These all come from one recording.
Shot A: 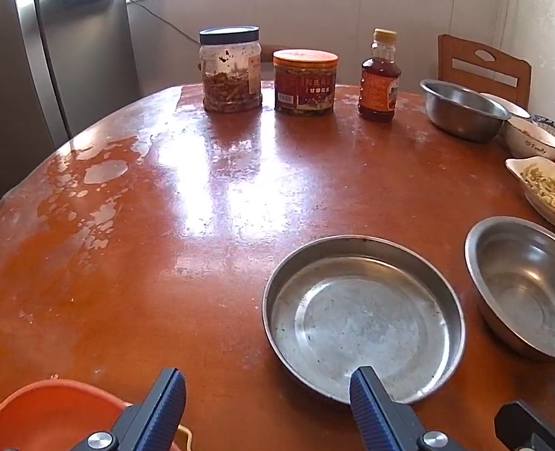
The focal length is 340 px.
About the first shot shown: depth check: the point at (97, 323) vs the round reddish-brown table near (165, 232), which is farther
round reddish-brown table near (165, 232)

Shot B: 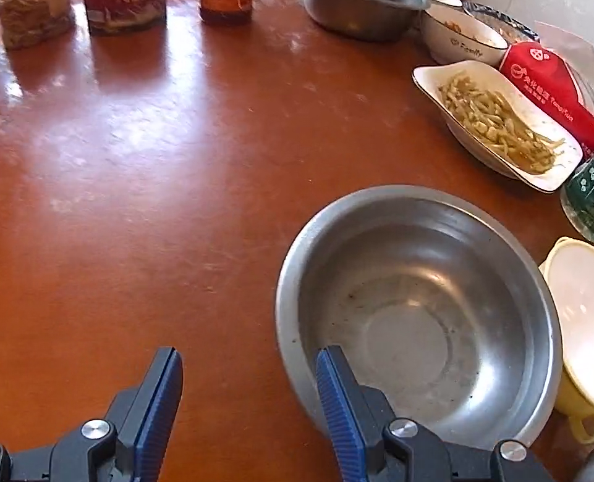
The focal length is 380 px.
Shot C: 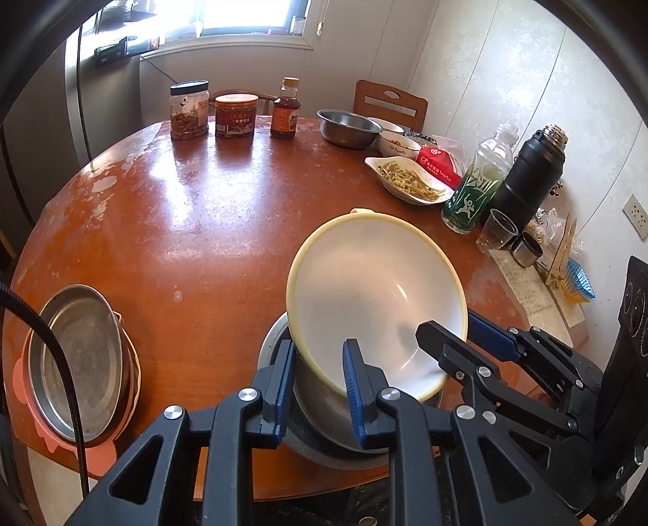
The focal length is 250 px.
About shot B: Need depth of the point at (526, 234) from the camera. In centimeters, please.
26.1

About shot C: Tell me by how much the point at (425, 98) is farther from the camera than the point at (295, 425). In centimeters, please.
85.9

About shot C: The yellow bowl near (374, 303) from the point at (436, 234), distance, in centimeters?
28.7

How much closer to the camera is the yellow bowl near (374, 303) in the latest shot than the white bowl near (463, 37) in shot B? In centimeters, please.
17.0

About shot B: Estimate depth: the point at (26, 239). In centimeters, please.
18.5

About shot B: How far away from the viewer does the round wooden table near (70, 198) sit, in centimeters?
20.8

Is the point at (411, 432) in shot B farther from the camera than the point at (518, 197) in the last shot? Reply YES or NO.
NO.

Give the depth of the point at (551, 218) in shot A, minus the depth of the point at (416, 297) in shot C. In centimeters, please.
15.3

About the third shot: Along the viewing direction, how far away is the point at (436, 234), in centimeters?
38.6

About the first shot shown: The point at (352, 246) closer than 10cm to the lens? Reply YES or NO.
NO.

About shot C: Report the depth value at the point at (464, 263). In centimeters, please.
35.8

